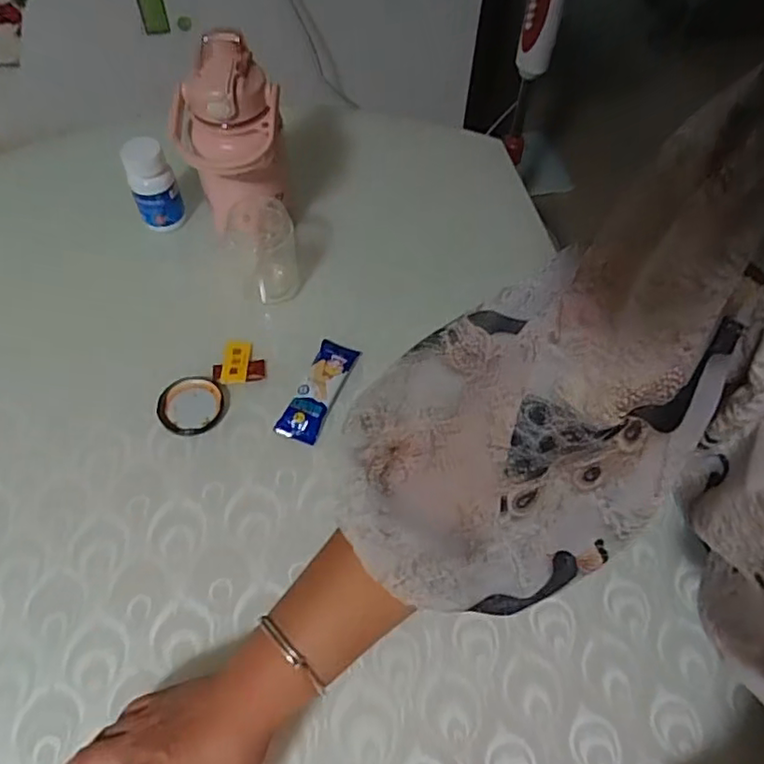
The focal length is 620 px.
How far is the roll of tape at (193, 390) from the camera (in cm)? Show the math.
Edges: (156, 406), (228, 406)
True size ≈ 7.3 cm
Apparent size = 228 − 156 = 72 px
Depth = focal length × true size / apparent size = 620 × 7.3 / 72 = 62.9 cm
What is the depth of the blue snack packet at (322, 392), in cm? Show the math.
Edges: (339, 344), (291, 439)
True size ≈ 11.1 cm
Apparent size = √((339 − 291)² + (439 − 344)²) = 106 px
Depth = focal length × true size / apparent size = 620 × 11.1 / 106 = 64.9 cm
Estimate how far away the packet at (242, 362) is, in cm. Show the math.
Edges: (212, 365), (266, 365)
True size ≈ 5.7 cm
Apparent size = 266 − 212 = 54 px
Depth = focal length × true size / apparent size = 620 × 5.7 / 54 = 65.4 cm
